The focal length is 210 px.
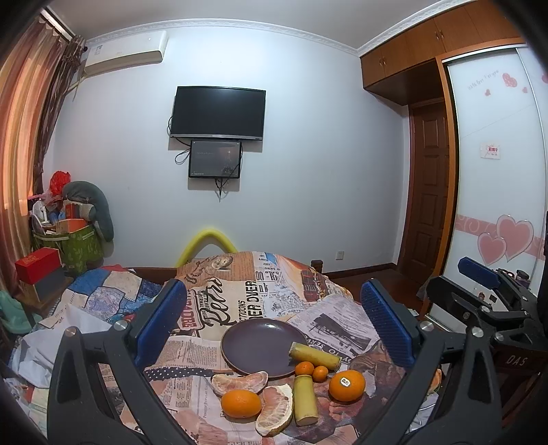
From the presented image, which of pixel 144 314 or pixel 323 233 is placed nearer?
pixel 144 314

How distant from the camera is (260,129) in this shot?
5.049 ft

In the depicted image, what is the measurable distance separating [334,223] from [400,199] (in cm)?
98.1

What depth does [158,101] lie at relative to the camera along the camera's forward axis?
1324 millimetres

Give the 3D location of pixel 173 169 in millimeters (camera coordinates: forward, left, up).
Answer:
(1483, 797, 404)

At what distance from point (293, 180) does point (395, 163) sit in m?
1.28

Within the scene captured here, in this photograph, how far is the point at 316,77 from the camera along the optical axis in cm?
163.3

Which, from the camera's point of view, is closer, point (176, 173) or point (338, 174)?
point (176, 173)

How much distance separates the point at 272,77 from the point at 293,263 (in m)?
1.56

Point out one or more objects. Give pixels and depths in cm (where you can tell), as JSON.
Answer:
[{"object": "stickered orange", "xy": [347, 385], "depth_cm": 25.6}, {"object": "empty purple plate", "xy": [255, 341], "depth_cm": 43.7}, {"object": "plain orange", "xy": [240, 404]}, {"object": "tabletop", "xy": [240, 298], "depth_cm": 65.9}]

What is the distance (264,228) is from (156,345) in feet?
5.63

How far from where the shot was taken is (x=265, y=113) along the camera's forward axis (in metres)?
1.59

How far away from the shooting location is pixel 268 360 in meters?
0.38

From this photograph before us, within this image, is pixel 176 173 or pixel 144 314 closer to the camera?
pixel 144 314

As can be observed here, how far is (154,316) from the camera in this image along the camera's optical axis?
7.5 cm

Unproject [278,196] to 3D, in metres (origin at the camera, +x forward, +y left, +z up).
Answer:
(1.764, -0.032, 0.200)

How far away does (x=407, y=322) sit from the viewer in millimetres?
69

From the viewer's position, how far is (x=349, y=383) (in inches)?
10.16
